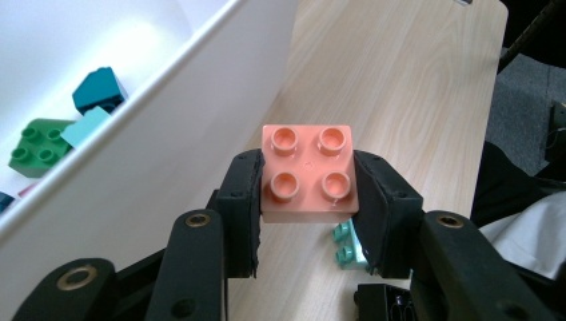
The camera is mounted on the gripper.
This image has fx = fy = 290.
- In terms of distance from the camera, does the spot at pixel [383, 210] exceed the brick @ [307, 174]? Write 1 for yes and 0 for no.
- 0
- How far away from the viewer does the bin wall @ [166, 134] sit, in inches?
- 4.1 in.
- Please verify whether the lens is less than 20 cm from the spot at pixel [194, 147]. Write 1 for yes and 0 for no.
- 1
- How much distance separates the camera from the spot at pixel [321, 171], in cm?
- 8.9 cm.
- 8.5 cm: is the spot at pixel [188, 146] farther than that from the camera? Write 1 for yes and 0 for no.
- 1
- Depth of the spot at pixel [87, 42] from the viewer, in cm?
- 24.8 cm.
